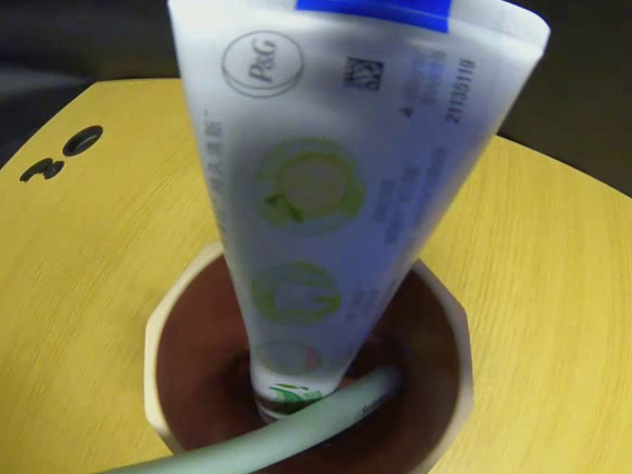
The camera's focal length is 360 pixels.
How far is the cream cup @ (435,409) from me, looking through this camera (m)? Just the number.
0.075

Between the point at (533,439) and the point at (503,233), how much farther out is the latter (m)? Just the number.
0.082

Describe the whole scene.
A white tube with P&G branding and green round graphics stands in a cup with a cream rim and a reddish-brown interior. A pale green, rod-like handle also rests in the cup and extends toward the bottom of the view. The cup is on a yellow wood-grain tabletop with a dark background behind it, and small black objects lie at the left.

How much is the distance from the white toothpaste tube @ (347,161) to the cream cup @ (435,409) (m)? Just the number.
0.071

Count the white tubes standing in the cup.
Just one.

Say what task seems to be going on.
Toiletries seem to be being put into or taken out of a cup.

